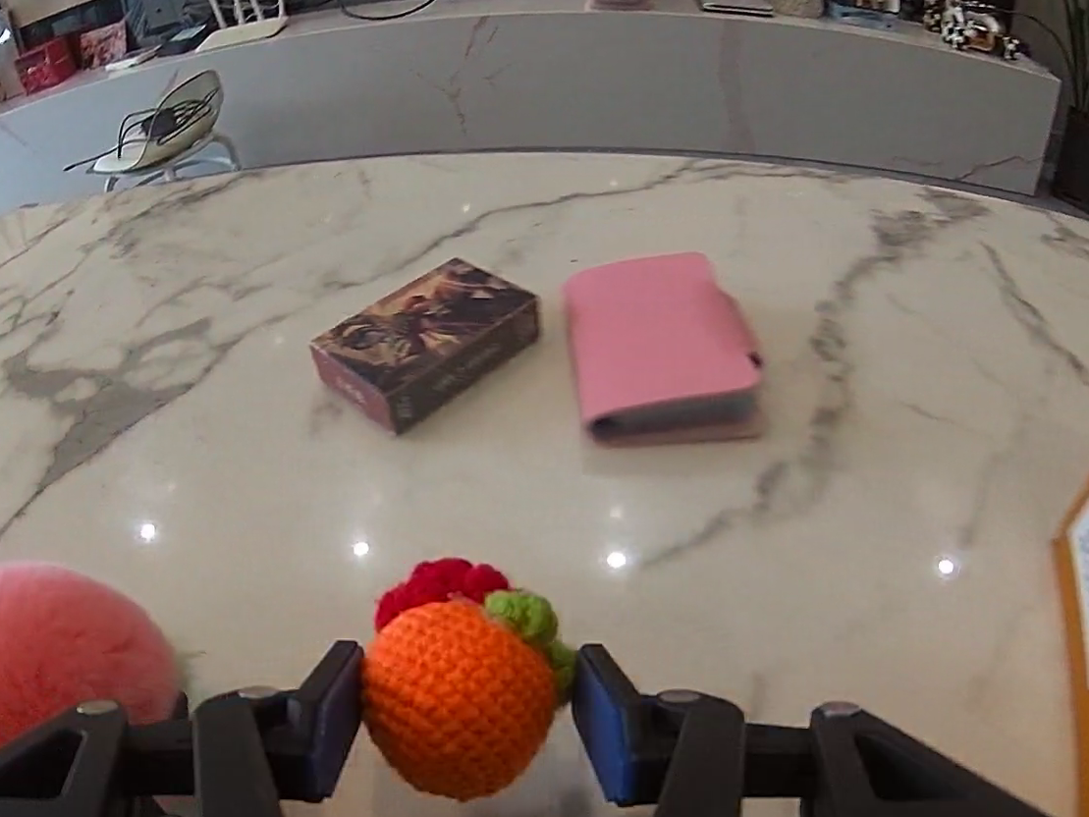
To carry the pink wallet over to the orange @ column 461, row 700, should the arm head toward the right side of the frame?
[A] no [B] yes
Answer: [A]
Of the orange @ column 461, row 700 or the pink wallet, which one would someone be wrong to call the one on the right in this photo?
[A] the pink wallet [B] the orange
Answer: [B]
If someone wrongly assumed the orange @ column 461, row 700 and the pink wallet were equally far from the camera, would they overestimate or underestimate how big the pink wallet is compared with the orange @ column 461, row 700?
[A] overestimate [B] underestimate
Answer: [B]
